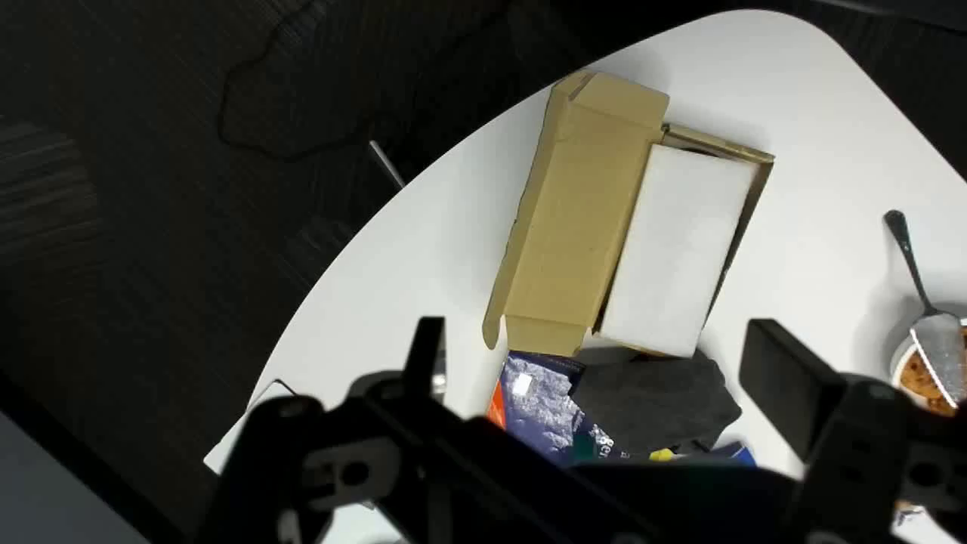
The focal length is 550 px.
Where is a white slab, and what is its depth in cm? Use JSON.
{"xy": [683, 245], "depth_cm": 62.2}
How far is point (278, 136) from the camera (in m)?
1.496
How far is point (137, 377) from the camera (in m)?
1.762
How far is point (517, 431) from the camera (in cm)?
72.5
